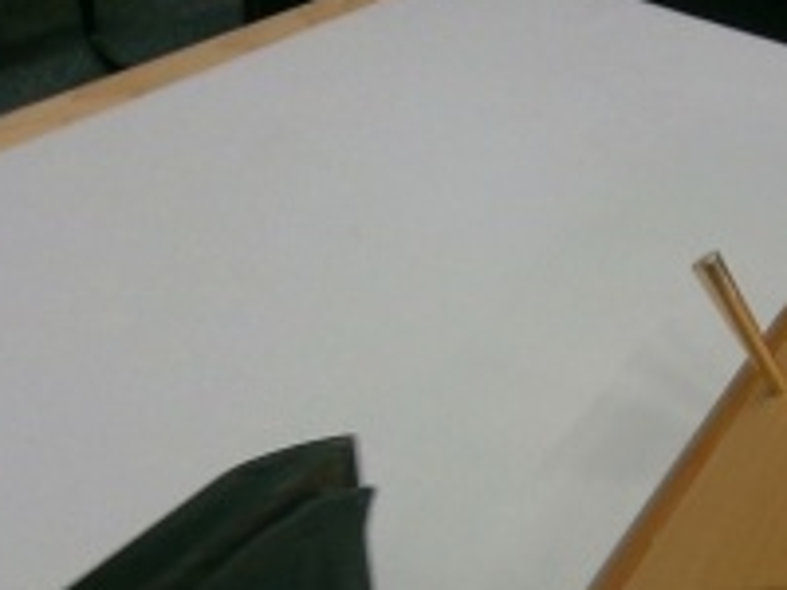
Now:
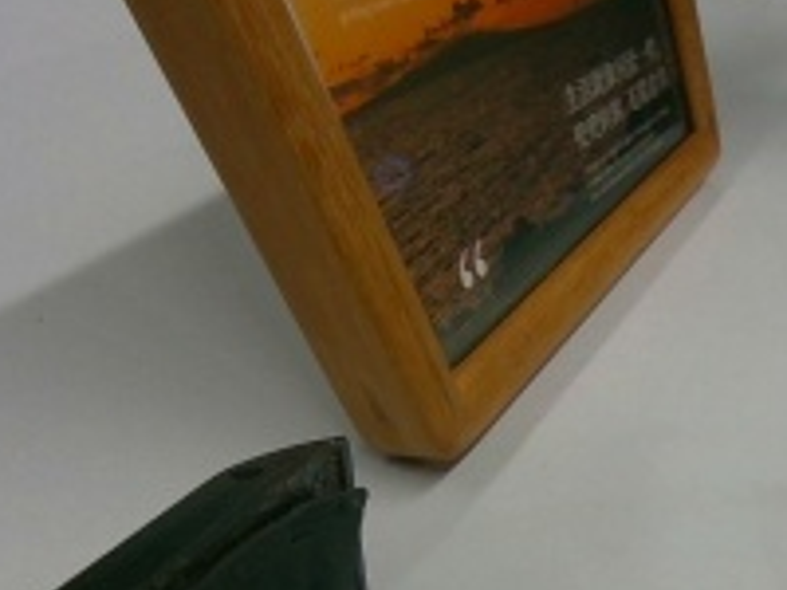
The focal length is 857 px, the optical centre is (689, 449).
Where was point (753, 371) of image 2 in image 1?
out of view
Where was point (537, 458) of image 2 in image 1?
out of view
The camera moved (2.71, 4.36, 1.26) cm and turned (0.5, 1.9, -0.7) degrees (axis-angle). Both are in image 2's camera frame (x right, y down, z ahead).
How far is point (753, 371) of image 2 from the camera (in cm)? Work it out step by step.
In image 1: out of view, so can't triangulate
Depth: about 22.4 cm
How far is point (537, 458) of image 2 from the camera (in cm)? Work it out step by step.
In image 1: out of view, so can't triangulate
Depth: about 18.9 cm
